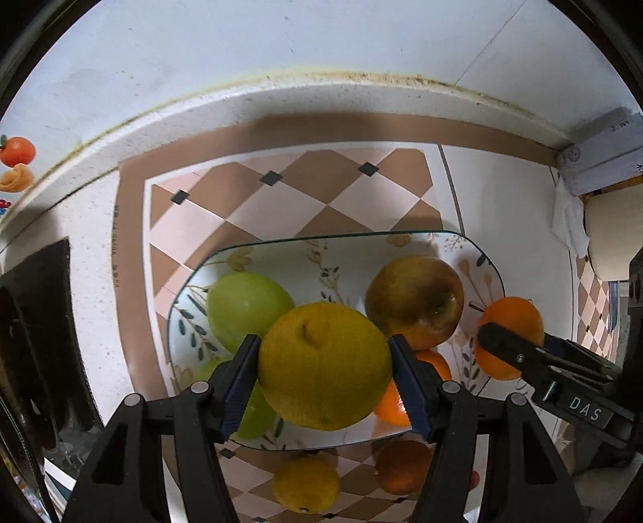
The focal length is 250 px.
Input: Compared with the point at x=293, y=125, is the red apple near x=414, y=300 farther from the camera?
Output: no
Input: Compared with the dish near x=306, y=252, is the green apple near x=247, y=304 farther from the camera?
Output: no
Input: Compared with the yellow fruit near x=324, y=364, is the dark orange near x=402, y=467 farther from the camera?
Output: yes
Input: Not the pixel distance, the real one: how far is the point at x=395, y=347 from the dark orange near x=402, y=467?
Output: Around 146 millimetres.
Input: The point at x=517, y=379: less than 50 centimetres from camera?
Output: yes
